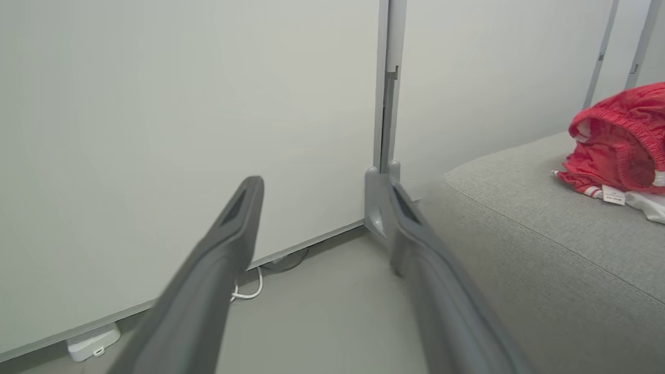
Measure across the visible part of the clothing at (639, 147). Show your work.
Actual size ≈ 14.2 cm
Edges: (639, 87), (639, 192)
Size in pixels = 192 - 87 = 105 px
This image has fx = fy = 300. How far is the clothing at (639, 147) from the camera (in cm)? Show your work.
Depth = focal length * actual size / size in pixels = 300 * 14.2 / 105 = 40.6 cm
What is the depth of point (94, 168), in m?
0.504
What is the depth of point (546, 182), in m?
0.474
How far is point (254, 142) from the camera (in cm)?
63.1
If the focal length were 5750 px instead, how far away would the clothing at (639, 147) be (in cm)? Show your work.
Depth = focal length * actual size / size in pixels = 5750 * 14.2 / 105 = 777.6 cm
